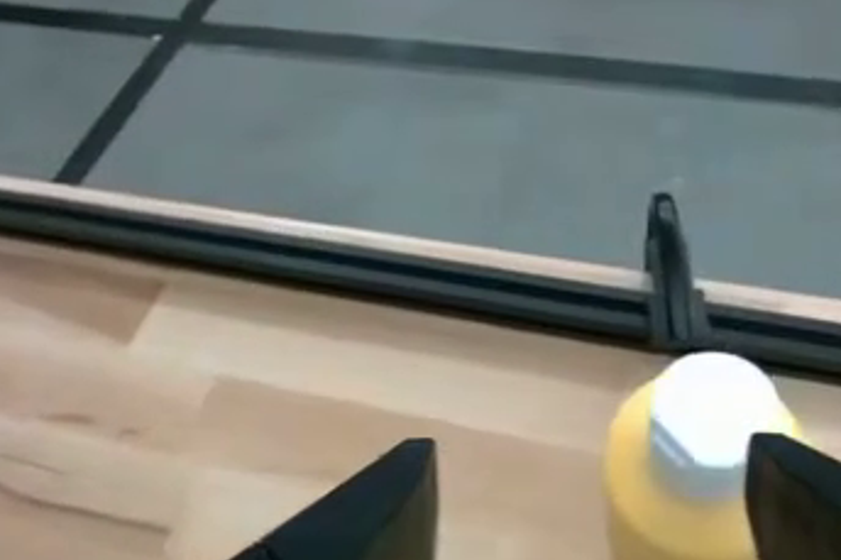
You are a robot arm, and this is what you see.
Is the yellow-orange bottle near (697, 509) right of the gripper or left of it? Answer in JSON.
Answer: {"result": "right"}
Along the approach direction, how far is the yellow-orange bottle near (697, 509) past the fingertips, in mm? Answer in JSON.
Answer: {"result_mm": 61}
